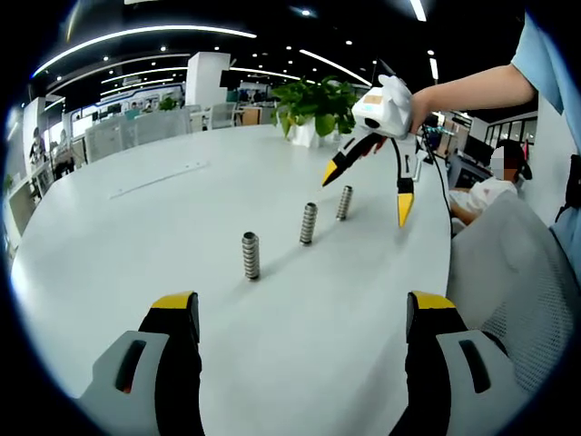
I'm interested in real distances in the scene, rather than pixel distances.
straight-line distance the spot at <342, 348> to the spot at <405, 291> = 11.0 centimeters
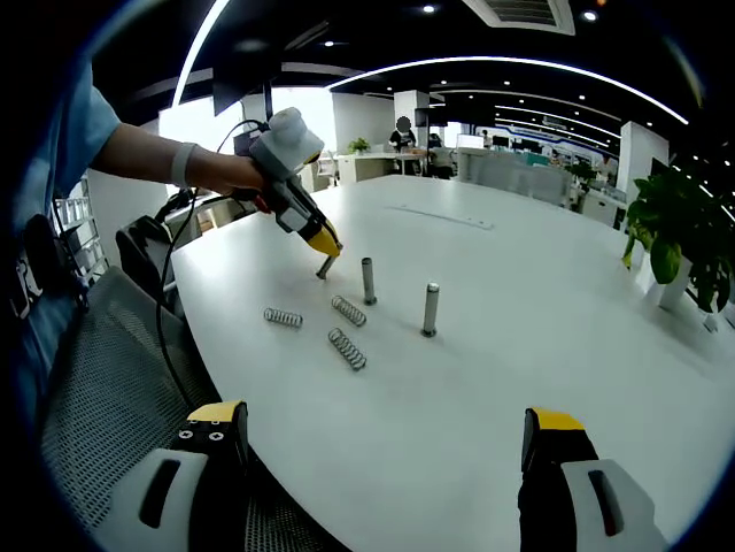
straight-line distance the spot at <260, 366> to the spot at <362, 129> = 540.7 centimeters
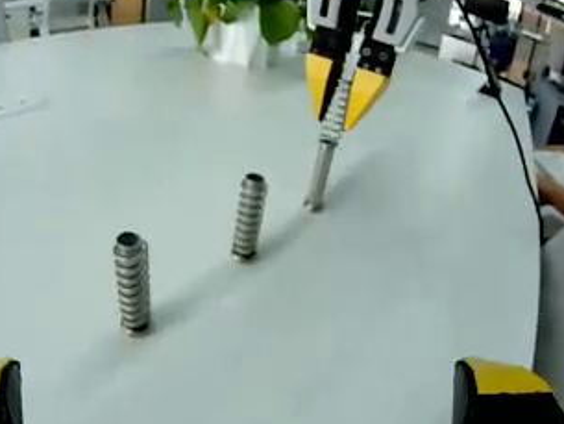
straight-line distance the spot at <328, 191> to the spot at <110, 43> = 75.6 centimeters
